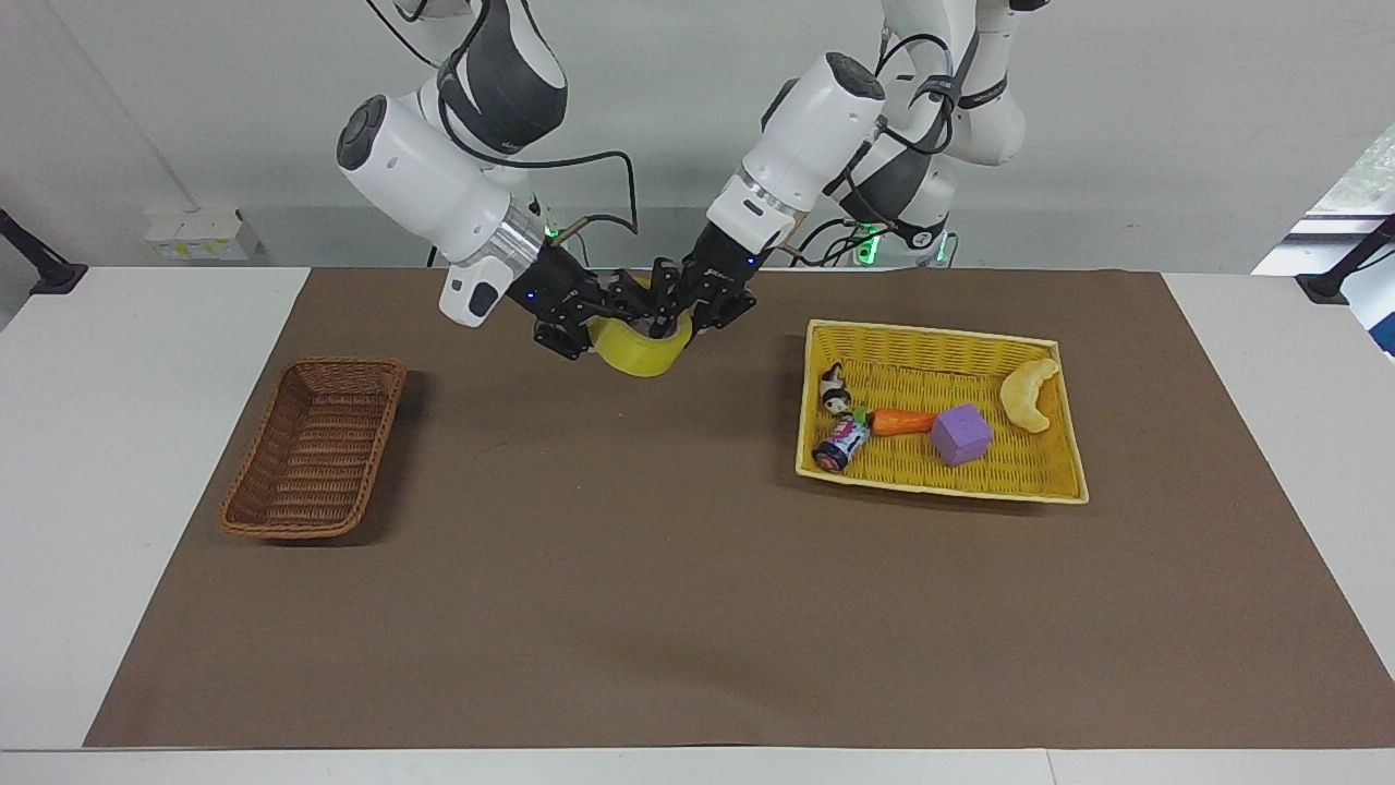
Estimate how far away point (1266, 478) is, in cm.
100.6
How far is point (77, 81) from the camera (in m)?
1.56
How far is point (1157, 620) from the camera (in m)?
0.88
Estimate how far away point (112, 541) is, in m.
0.92
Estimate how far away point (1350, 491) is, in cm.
99.5
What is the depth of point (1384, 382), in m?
1.13
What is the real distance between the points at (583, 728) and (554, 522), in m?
0.27
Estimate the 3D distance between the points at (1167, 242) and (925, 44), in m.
1.75
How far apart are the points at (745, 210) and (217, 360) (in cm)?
96.7
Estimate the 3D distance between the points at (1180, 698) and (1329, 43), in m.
1.65
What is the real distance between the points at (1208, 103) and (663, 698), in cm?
192.9
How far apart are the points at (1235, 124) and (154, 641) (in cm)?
247.0
